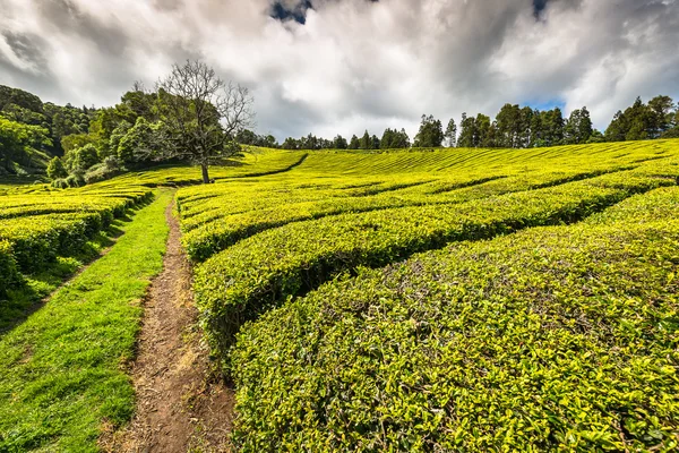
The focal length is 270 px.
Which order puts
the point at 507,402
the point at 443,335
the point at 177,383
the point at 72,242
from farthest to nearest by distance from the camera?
the point at 72,242, the point at 177,383, the point at 443,335, the point at 507,402

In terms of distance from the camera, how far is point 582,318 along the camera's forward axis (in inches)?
122

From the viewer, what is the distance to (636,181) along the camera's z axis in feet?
40.1

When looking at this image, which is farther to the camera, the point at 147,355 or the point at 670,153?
the point at 670,153

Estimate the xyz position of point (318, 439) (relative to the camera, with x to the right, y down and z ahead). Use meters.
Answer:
(-0.20, 2.02, 2.53)

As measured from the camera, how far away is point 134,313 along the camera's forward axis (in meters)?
7.45

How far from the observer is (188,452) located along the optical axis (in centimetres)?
396

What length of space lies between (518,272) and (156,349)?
25.6ft

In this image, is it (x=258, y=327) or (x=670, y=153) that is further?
(x=670, y=153)

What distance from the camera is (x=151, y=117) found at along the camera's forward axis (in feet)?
117

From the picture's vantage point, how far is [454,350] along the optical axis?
295cm

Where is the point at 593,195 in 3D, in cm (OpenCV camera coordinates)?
(965, -118, 1012)

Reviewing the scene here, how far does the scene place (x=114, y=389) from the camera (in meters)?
5.08

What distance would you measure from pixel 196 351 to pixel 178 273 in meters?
5.45

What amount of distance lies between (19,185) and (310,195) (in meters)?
83.8

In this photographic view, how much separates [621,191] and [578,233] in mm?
8610

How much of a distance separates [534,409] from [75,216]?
61.2 ft

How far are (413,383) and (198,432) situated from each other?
3.92 m

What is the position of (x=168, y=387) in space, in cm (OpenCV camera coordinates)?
(-341, 321, 530)

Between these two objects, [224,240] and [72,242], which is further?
[72,242]

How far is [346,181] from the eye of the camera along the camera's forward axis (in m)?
26.9

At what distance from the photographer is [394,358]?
2.97 m

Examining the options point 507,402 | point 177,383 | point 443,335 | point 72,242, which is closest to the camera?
point 507,402
